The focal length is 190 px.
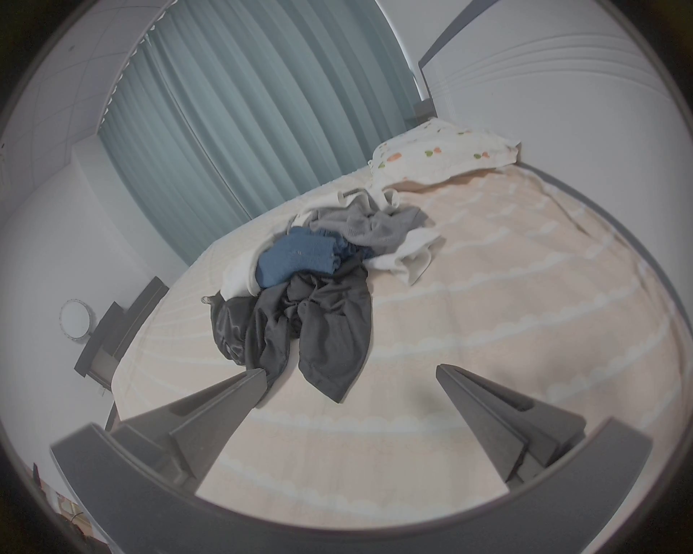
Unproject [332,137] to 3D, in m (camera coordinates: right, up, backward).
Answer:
(-0.096, 1.008, -1.156)

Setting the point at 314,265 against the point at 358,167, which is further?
the point at 358,167

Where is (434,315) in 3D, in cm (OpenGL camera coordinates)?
(10.5, -4.6, -20.6)

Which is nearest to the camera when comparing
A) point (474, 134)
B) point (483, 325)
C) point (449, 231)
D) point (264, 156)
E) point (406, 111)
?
point (483, 325)

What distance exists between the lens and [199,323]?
0.461 m

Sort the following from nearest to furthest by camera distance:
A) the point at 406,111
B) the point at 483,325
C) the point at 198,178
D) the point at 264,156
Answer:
the point at 483,325
the point at 406,111
the point at 264,156
the point at 198,178

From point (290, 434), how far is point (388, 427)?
112 mm

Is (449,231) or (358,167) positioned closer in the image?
(449,231)

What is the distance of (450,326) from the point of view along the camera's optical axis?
0.188 metres

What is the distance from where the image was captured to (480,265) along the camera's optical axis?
22.3 cm

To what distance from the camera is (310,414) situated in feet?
0.585

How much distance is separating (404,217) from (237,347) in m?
0.364

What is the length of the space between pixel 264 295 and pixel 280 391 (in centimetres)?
16.2

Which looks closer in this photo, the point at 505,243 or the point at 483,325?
the point at 483,325

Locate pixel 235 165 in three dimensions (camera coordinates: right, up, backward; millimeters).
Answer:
(-960, 968, -1332)

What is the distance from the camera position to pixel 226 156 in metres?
1.271

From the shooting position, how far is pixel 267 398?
8.37 inches

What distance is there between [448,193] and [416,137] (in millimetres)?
433

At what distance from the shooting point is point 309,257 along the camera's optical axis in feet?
0.840

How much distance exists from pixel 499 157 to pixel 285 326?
1.994ft

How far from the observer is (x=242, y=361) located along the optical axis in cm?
27.2

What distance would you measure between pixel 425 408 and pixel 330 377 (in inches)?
4.12

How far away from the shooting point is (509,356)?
135 mm
